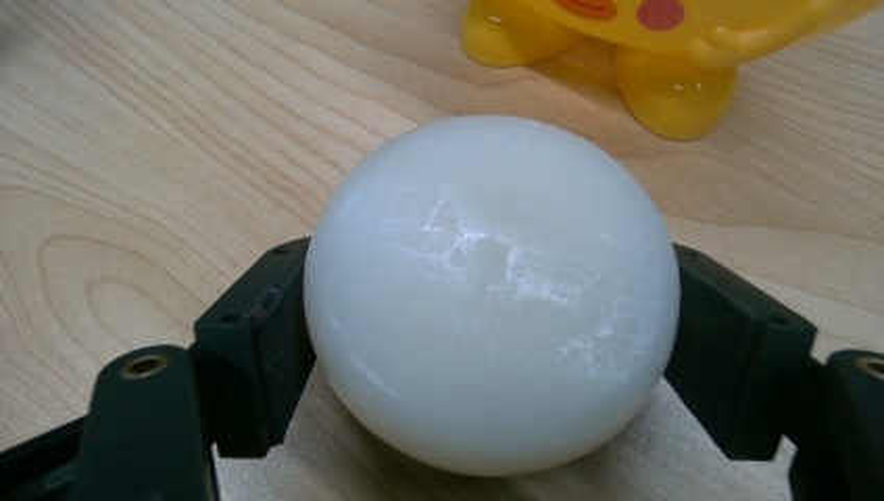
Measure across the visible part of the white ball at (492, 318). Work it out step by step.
Physical span: about 6.0 cm
Edges: (492, 117), (492, 474)
Span in pixels = 474 - 117 = 357 px
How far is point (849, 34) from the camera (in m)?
0.156
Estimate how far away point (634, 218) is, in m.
0.076
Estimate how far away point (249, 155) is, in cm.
13.6
